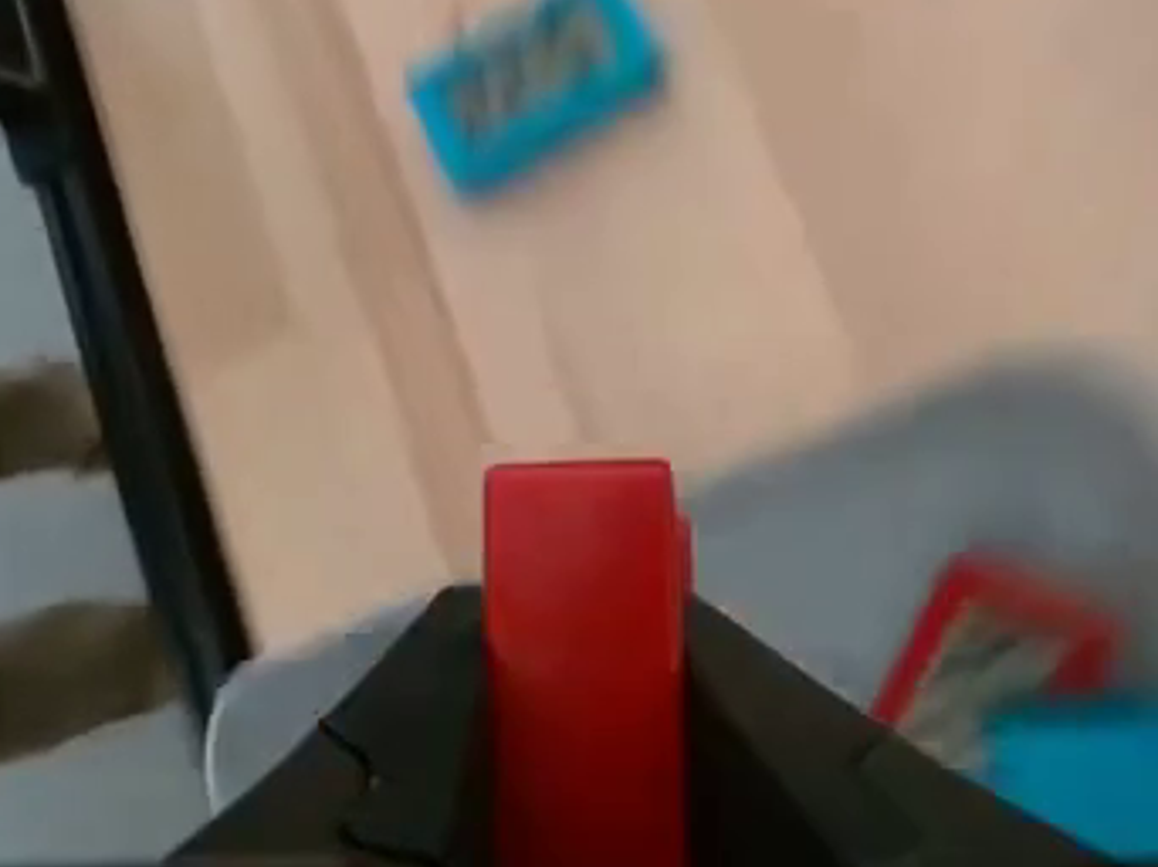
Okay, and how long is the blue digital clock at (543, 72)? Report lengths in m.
0.06

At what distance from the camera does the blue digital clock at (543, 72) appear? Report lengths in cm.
28

